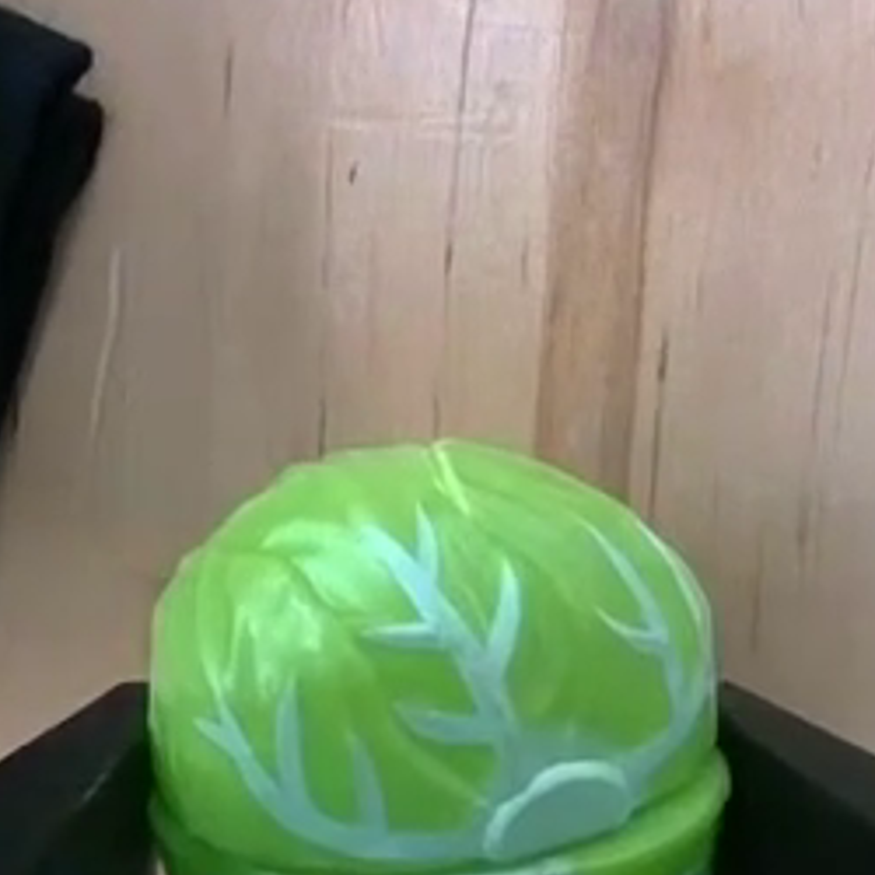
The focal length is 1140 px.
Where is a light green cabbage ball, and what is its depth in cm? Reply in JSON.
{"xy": [439, 768], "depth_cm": 7.6}
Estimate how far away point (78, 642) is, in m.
0.119
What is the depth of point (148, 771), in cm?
9.5
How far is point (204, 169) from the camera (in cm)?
11.1
